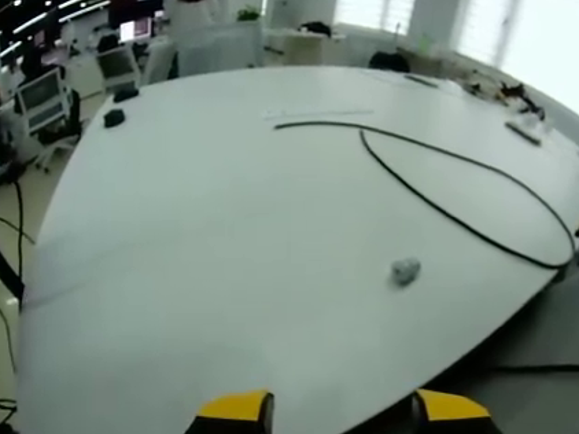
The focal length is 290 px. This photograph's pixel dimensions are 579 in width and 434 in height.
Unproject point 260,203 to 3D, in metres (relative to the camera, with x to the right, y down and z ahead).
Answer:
(-0.038, -0.017, 0.375)

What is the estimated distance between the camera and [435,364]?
208mm

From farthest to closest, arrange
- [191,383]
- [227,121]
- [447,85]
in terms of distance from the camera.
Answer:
1. [447,85]
2. [227,121]
3. [191,383]

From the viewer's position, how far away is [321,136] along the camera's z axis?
21.48 inches

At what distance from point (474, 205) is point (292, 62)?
3816 millimetres

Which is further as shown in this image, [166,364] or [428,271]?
[428,271]

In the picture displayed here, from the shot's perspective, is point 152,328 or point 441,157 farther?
point 441,157

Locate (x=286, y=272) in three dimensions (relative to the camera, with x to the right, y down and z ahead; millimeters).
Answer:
(-4, 56, 291)

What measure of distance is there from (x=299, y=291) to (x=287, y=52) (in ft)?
13.78

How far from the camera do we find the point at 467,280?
11.16 inches

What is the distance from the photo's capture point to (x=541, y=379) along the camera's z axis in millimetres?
128

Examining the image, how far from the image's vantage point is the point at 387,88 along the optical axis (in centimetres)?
93.8

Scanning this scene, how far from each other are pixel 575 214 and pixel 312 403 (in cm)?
71.4

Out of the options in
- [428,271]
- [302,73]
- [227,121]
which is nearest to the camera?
[428,271]

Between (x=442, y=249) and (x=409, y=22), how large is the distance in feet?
10.10

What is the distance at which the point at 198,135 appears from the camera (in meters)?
0.55

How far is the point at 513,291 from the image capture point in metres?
0.27

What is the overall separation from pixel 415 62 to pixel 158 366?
9.380 feet

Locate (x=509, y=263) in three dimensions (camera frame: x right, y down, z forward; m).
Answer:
(0.296, 0.053, 0.307)

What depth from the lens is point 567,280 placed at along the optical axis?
0.25 m

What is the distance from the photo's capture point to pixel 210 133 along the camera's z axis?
1.795 feet

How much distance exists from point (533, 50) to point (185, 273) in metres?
2.67

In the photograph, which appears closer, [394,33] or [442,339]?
[442,339]
